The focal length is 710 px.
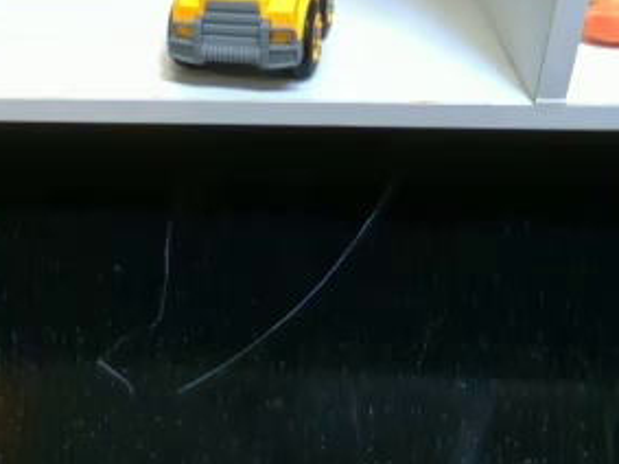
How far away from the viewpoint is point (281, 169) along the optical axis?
0.417 meters

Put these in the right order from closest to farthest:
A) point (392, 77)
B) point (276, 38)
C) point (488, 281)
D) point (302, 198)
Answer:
point (276, 38), point (392, 77), point (488, 281), point (302, 198)

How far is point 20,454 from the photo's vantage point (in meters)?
0.262

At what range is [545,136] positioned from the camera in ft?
1.481

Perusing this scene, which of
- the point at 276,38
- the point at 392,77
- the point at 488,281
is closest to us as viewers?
the point at 276,38

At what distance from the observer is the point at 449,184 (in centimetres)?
41.0

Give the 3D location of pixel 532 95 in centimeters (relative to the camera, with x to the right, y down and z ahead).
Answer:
(9.2, -5.7, 30.0)

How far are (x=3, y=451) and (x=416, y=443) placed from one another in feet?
0.510

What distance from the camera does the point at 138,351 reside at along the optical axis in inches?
11.98

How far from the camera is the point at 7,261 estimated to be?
34.6cm

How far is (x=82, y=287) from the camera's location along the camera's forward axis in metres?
0.334

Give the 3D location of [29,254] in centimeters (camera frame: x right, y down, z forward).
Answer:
(-14.3, 1.2, 35.1)

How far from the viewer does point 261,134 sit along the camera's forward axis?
448mm

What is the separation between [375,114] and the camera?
11.79 inches

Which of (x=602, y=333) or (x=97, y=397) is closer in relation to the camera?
(x=97, y=397)

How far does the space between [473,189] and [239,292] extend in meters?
0.153

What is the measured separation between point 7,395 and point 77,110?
122 millimetres

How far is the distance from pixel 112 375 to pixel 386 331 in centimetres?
12.0

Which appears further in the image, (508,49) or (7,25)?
(7,25)

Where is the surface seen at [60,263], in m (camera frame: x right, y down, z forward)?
(-0.125, 0.016, 0.346)

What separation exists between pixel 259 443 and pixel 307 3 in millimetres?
178

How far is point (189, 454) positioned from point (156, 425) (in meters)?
0.018
